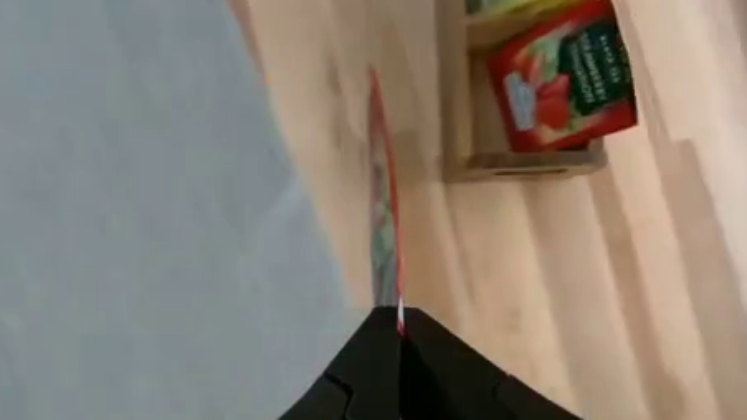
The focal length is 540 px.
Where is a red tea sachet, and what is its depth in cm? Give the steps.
Pixel: (562, 83)
Edge pixels: (498, 98), (628, 59)
Size in pixels = sqrt((628 - 498)^2 + (98 - 59)^2) = 136 px
Actual size ≈ 6.7 cm
Depth = focal length * actual size / size in pixels = 540 * 6.7 / 136 = 26.6 cm
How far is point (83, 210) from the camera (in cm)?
33.1
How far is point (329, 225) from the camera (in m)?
0.33
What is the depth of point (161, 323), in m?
0.33
